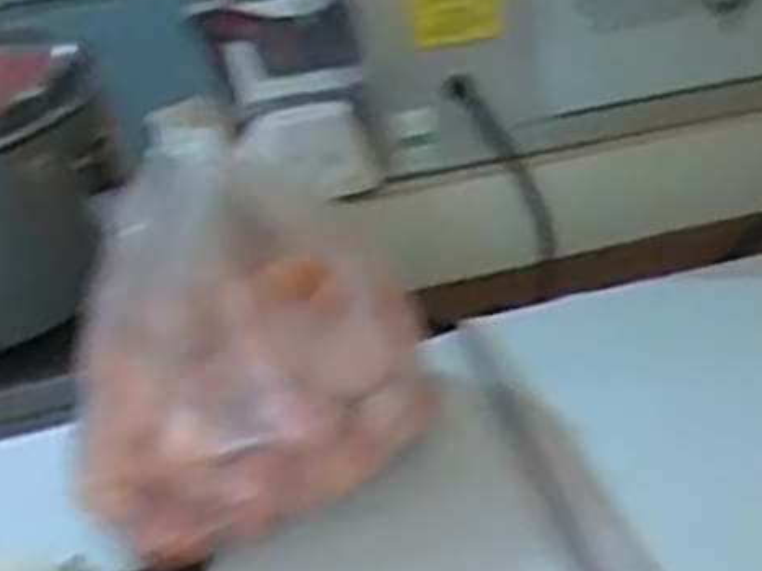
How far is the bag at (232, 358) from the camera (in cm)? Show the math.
Endpoints: (189, 144), (189, 566)
Physical size ≈ 28.6 cm
Size in pixels = 566 − 144 = 422 px
Focal length ≈ 1130 px
Depth = focal length × physical size / size in pixels = 1130 × 28.6 / 422 = 76.6 cm
